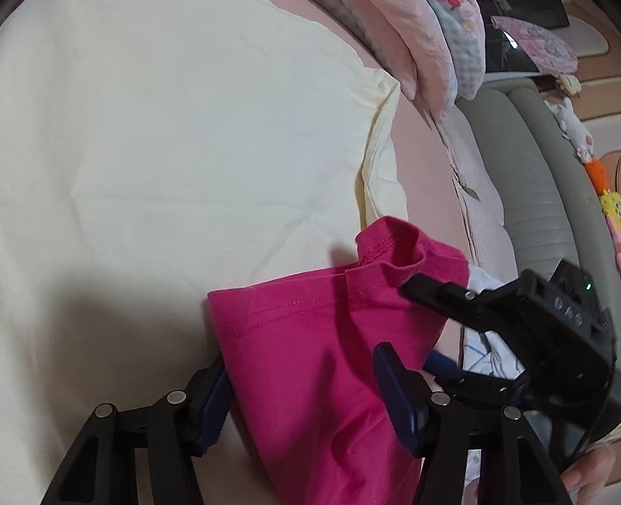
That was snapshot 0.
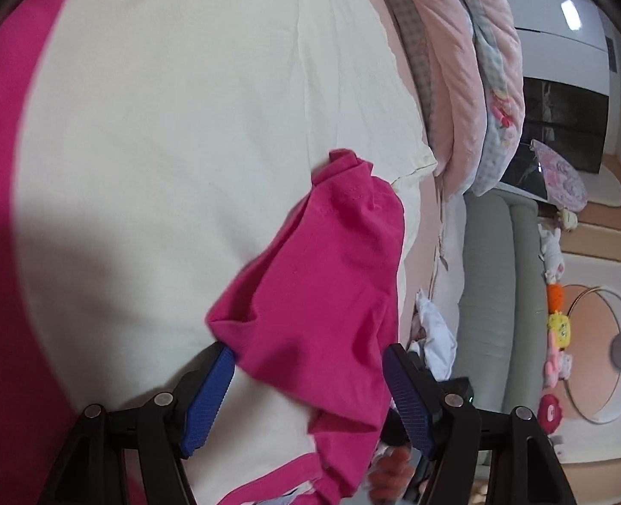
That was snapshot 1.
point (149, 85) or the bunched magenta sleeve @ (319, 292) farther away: bunched magenta sleeve @ (319, 292)
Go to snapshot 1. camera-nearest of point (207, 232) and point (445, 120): point (207, 232)
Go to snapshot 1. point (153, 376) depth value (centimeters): 7.9
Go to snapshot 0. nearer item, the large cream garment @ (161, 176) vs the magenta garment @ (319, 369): large cream garment
